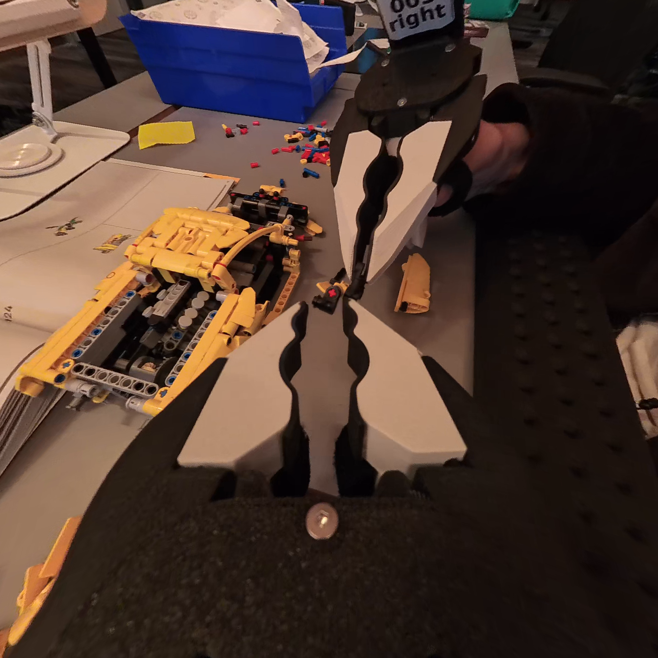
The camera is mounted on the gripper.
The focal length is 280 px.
the spot at (62, 214) distance from lens: 0.304 m
the spot at (6, 374) distance from viewpoint: 0.166 m
nearest to cam (the spot at (244, 461)|the spot at (49, 15)): the spot at (244, 461)
Euclidean distance the spot at (345, 4) to the spot at (6, 374): 1.091 m
